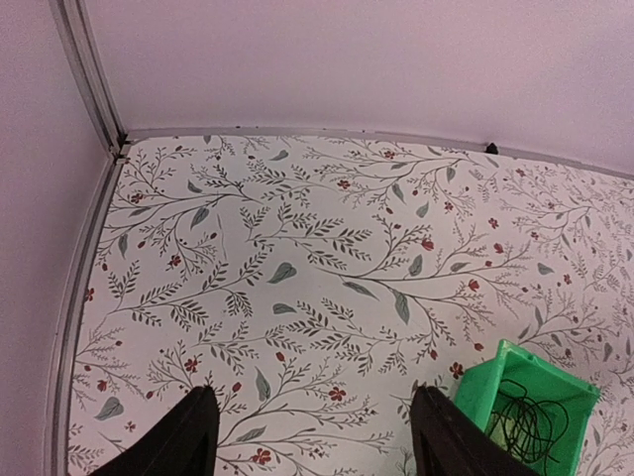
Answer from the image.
### For this image, determine the depth of pixel (177, 427). Report lengths in meters. No need to be exact. Answer in a sentence.
Pixel (177, 427) sits about 0.07 m away.

### Note to self: check how much farther pixel (227, 349) is from the camera than pixel (168, 425). Report lengths in meters. No need to be exact. Answer in a sentence.
My estimate is 0.23 m.

### Please verify whether the lens is less than 1 m from pixel (588, 268). (Y/N)
Y.

### What's nearer the camera in this picture, pixel (63, 206) or pixel (346, 408)? Answer in a sentence.
The nearer one is pixel (346, 408).

